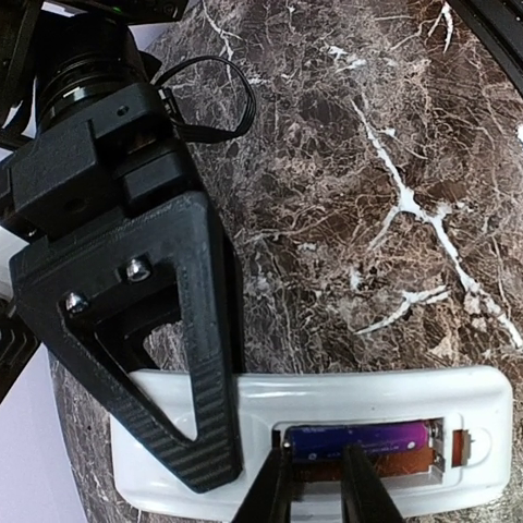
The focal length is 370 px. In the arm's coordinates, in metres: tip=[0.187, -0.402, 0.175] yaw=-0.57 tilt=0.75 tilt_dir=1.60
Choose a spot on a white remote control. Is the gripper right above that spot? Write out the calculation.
White remote control: at (404, 398)
Spot straight below the gripper: (316, 461)
Offset right in the image ≈ 0.020 m
Offset up in the image ≈ 0.015 m
Image right, in the arm's axes = (cos(yaw), sin(yaw)) = (cos(-0.57), sin(-0.57)) = (0.842, -0.540)
Image up, in the arm's axes = (-sin(yaw), cos(yaw)) = (0.540, 0.842)
Move = offset right × image right + offset up × image up = 0.020 × (0.842, -0.540) + 0.015 × (0.540, 0.842) = (0.025, 0.002) m
Goal = tip + move = (0.187, -0.402) + (0.025, 0.002) = (0.212, -0.400) m
Length of the move = √(0.025² + 0.002²) = 0.025 m
Lined up (within 0.02 m)? 0.025 ≥ 0.02, so no
